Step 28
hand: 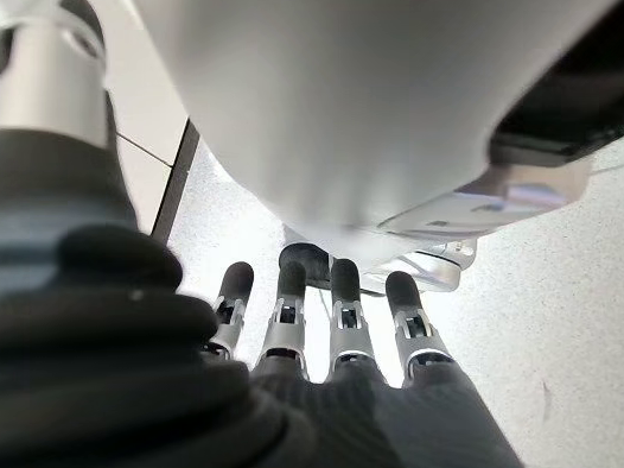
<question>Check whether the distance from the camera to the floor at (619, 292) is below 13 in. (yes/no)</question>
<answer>no</answer>
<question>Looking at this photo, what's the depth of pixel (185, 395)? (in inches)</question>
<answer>I'd say 2.2 in.</answer>
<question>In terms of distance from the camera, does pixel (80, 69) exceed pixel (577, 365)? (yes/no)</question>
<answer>no</answer>
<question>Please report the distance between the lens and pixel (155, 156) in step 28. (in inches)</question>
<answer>Around 19.3 in.</answer>
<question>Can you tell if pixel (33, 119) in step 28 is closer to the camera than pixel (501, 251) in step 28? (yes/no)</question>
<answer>yes</answer>
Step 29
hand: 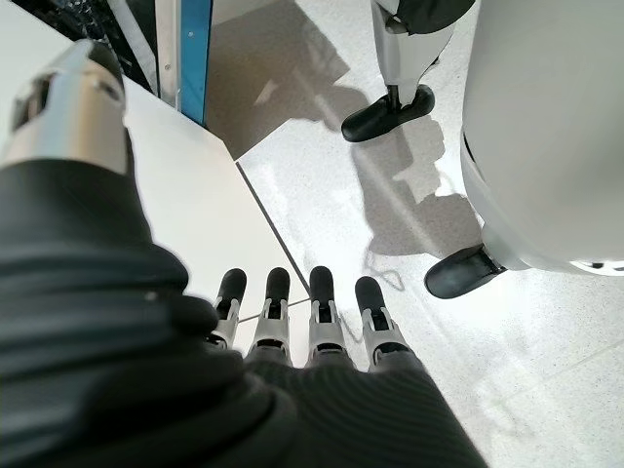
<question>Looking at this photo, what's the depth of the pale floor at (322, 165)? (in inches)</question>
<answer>That's 25.3 in.</answer>
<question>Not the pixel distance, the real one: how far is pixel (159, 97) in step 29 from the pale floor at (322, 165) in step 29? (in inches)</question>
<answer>The distance is about 12.8 in.</answer>
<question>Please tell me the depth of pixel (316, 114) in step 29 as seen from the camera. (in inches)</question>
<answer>Around 26.7 in.</answer>
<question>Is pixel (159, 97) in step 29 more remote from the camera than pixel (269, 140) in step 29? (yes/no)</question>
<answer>no</answer>
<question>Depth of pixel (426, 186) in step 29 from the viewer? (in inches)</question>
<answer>Close to 22.5 in.</answer>
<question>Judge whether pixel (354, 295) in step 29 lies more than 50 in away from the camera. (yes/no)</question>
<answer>no</answer>
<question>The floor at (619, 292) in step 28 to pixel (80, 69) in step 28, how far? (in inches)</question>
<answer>Around 28.2 in, point to point.</answer>
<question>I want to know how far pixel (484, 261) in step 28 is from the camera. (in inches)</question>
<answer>Somewhere near 22.7 in.</answer>
